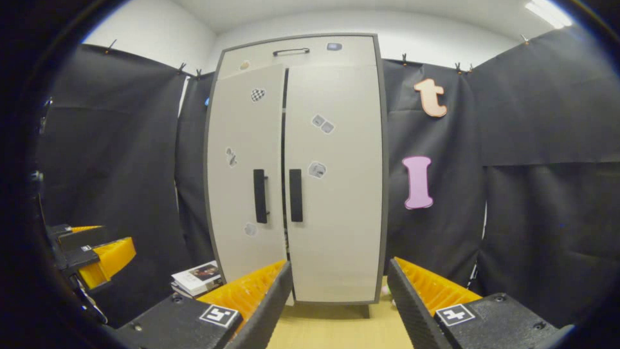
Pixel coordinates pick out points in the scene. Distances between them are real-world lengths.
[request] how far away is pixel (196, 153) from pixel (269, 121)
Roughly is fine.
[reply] 78 centimeters
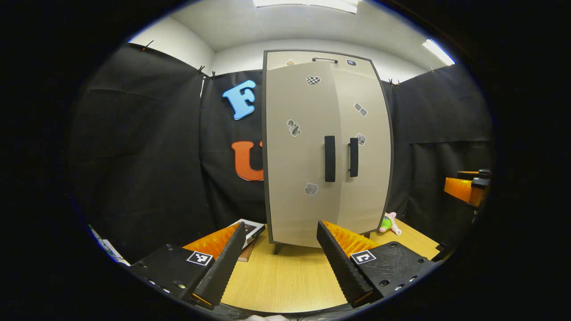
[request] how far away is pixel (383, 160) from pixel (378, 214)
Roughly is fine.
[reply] 26 centimeters
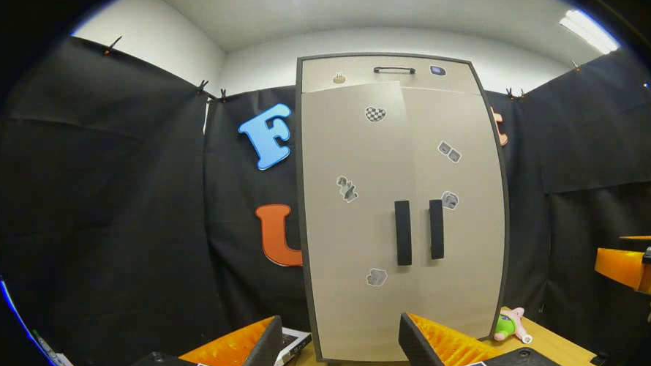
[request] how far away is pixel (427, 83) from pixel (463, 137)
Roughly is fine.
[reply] 24 centimeters
